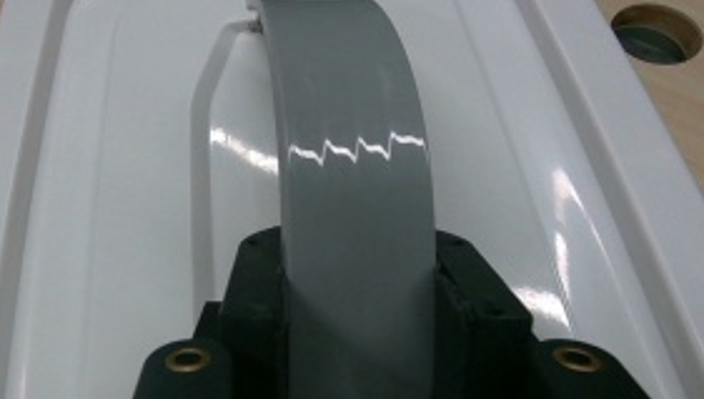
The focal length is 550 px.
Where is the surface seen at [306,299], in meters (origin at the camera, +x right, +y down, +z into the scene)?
(-0.008, 0.017, 0.089)

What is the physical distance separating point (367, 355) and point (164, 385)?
3.7cm

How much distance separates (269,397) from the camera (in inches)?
3.03

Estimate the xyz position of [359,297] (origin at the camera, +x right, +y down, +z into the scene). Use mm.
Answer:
(1, 16, 90)

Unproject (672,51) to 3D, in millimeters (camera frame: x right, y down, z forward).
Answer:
(191, -88, 349)

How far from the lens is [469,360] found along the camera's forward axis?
78mm

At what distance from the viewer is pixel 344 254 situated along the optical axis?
9.0cm

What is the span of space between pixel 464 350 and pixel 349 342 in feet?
0.066

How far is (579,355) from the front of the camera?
7.5 cm

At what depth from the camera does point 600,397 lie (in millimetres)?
66

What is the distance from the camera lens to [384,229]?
9.2 centimetres

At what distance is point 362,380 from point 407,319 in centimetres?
1.3

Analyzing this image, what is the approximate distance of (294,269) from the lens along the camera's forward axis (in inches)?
3.48

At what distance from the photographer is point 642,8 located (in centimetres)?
35.4

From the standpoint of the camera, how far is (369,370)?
0.090 metres
